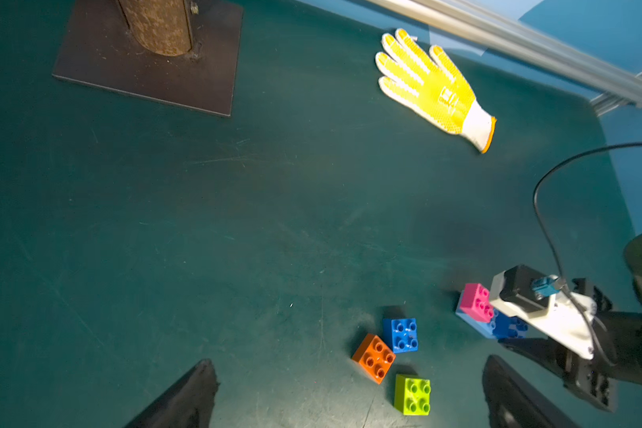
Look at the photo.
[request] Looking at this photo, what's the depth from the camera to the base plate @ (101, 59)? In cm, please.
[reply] 25.2 cm
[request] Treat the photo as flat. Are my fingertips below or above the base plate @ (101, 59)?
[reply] below
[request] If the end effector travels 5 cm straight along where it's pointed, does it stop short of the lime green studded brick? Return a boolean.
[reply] true
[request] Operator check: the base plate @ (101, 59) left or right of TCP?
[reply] left
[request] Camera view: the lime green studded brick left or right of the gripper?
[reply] right
